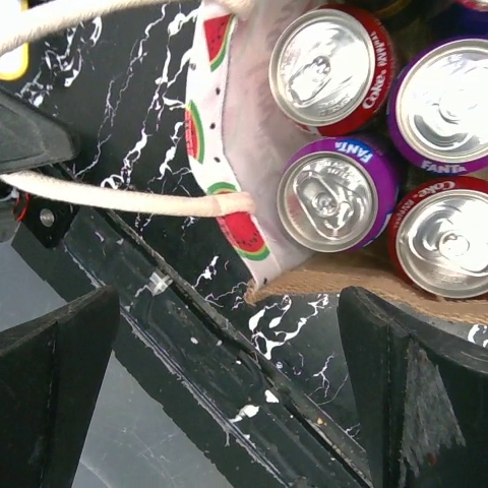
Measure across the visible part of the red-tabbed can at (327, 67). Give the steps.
Actual size ≈ 6.1 cm
Edges: (275, 49), (389, 89)
Apparent size = √((389 - 275)² + (89 - 49)²) = 121 px
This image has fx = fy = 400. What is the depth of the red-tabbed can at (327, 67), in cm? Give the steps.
Depth = focal length × actual size / apparent size = 400 × 6.1 / 121 = 20.2 cm
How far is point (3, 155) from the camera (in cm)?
16.4
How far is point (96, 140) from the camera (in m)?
0.403
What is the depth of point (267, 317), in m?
0.369
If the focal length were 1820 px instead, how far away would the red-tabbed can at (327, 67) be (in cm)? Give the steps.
Depth = focal length × actual size / apparent size = 1820 × 6.1 / 121 = 91.8 cm
